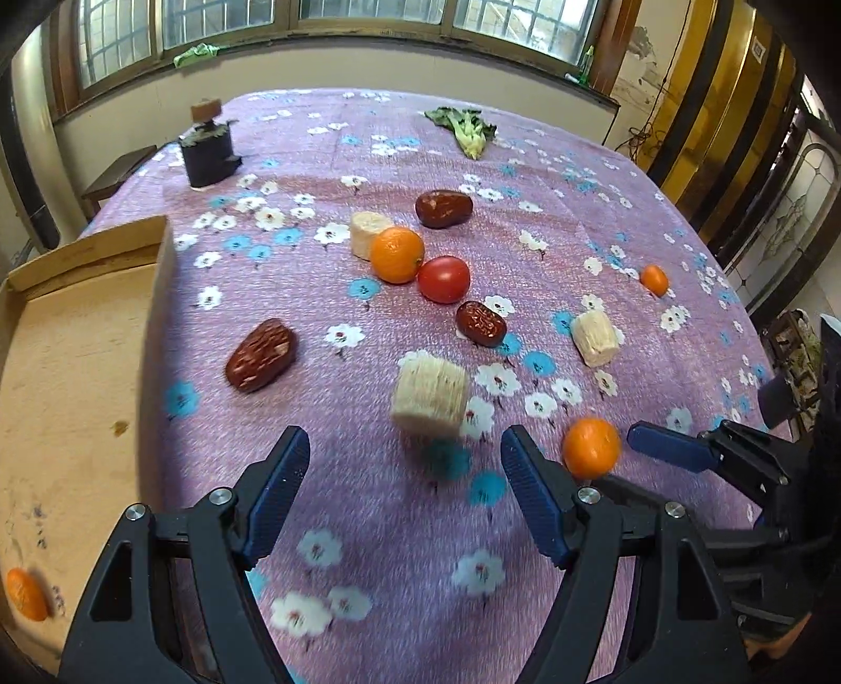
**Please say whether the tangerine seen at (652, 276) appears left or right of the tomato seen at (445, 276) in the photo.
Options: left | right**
right

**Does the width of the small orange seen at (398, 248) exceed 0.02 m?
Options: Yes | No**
Yes

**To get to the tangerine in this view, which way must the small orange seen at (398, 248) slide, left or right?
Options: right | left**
right

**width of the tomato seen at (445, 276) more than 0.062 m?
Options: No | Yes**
No

